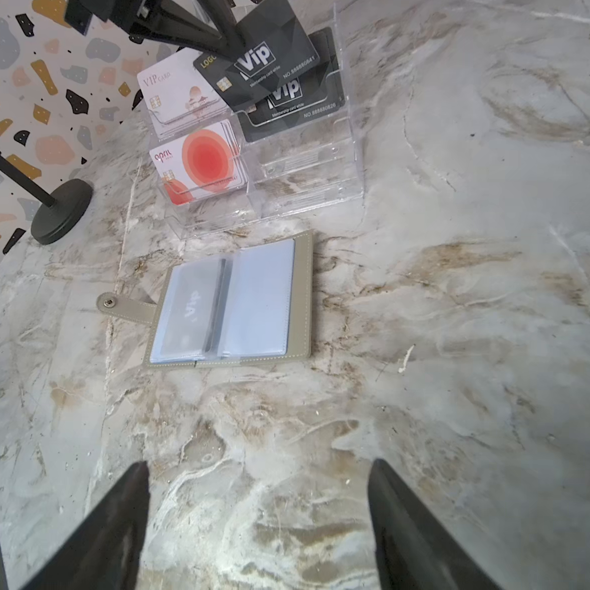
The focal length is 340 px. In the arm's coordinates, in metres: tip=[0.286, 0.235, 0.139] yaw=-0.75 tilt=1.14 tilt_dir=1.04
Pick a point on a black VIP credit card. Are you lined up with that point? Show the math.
Black VIP credit card: pixel (280, 56)
Spot straight below the gripper: (353, 514)
Gap right in the image ≈ 0.013 m (measured parallel to the ground, though from here the point appears left of the landing spot)
Gap up in the image ≈ 0.256 m
Image right, in the arm's axes = (cos(yaw), sin(yaw)) = (cos(-0.75), sin(-0.75)) = (0.732, -0.682)
Image up, in the arm's axes = (-sin(yaw), cos(yaw)) = (0.682, 0.732)
Move = gap right × image right + gap up × image up = 0.013 × (0.732, -0.682) + 0.256 × (0.682, 0.732) = (0.184, 0.179) m
Goal = tip + move = (0.286, 0.235) + (0.184, 0.179) = (0.470, 0.414) m
Distance to move = √(0.184² + 0.179²) = 0.257 m
Lined up (within 0.02 m)? 0.257 ≥ 0.02, so no
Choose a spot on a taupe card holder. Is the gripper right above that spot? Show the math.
Taupe card holder: pixel (123, 307)
Spot straight below the gripper: (353, 514)
Gap right in the image ≈ -0.212 m
Gap up in the image ≈ 0.178 m
Image right, in the arm's axes = (cos(yaw), sin(yaw)) = (cos(-0.75), sin(-0.75)) = (0.732, -0.682)
Image up, in the arm's axes = (-sin(yaw), cos(yaw)) = (0.682, 0.732)
Move = gap right × image right + gap up × image up = -0.212 × (0.732, -0.682) + 0.178 × (0.682, 0.732) = (-0.034, 0.275) m
Goal = tip + move = (0.286, 0.235) + (-0.034, 0.275) = (0.252, 0.510) m
Distance to move = √((-0.034)² + 0.275²) = 0.277 m
Lined up (within 0.02 m)? 0.277 ≥ 0.02, so no
